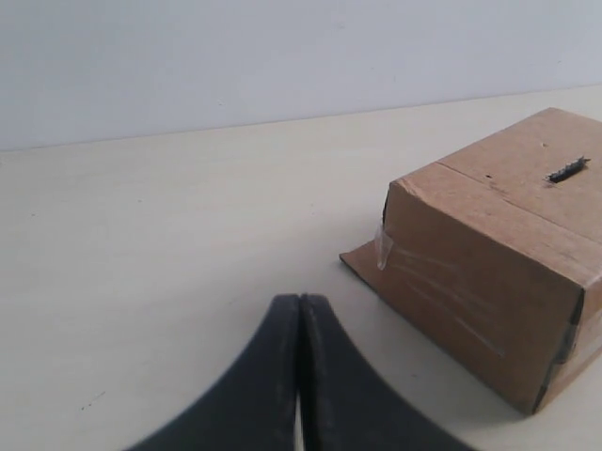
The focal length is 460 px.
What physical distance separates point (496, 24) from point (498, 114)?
12.2 cm

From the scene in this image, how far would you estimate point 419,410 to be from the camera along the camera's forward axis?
28.8 cm

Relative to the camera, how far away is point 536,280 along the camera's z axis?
9.55 inches

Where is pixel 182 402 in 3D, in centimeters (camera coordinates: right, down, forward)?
(-7.5, 12.8, 30.2)

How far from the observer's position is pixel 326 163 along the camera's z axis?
1.839ft

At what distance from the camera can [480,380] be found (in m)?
0.301

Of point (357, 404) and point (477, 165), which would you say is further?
point (477, 165)

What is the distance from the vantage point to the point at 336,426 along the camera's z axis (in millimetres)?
64

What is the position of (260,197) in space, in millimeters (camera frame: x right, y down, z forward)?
(-43, -7, 503)

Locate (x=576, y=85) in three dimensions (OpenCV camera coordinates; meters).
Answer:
(0.433, -0.186, 0.732)

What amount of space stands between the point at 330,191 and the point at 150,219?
0.630 feet

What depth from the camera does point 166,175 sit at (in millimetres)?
557

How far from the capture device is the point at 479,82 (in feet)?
2.294

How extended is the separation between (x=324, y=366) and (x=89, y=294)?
361 millimetres

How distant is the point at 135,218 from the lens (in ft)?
1.587

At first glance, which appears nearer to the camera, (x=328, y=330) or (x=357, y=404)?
(x=357, y=404)

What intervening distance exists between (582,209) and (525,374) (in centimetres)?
10.2

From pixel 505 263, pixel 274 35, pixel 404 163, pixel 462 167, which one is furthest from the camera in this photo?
pixel 274 35

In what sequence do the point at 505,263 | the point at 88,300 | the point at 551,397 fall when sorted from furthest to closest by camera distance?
the point at 88,300, the point at 551,397, the point at 505,263

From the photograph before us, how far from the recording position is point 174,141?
0.637 meters

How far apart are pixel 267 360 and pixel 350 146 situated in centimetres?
52.8

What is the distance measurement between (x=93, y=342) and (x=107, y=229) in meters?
0.149

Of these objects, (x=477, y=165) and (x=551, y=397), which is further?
(x=477, y=165)
